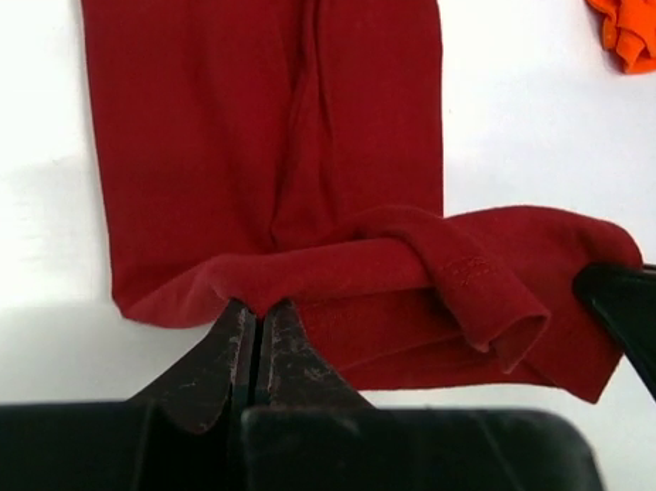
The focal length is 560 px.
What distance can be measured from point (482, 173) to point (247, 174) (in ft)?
0.607

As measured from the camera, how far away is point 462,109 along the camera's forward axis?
40.2 centimetres

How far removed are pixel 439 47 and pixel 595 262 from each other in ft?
0.709

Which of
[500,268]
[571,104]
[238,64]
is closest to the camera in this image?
[500,268]

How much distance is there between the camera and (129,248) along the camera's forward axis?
273mm

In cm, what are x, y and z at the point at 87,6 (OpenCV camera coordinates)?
(-12.2, -12.2, 27.2)

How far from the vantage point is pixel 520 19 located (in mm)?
442

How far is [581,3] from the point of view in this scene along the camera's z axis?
48.3 cm

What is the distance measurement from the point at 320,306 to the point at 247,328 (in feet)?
0.167

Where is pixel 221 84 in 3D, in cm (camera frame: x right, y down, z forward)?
(-5.9, -8.9, 30.1)

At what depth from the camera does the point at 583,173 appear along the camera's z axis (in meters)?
0.463

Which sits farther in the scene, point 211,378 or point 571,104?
point 571,104

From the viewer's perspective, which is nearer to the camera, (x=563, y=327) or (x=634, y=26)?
(x=563, y=327)

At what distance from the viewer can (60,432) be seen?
3.3 centimetres

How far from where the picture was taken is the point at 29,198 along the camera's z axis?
0.254 m

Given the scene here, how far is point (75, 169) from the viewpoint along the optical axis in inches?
10.47

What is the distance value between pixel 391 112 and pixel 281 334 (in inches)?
10.83

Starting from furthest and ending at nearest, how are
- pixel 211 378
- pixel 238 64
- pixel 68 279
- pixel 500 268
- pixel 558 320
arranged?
pixel 238 64 > pixel 68 279 > pixel 558 320 > pixel 500 268 > pixel 211 378

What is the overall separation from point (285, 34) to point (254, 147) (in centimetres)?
7.5

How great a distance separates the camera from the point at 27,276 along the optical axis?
25.1 cm

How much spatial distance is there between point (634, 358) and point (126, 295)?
22.3 centimetres

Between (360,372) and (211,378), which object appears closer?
(211,378)

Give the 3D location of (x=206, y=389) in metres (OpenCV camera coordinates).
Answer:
(-0.019, 0.022, 0.084)
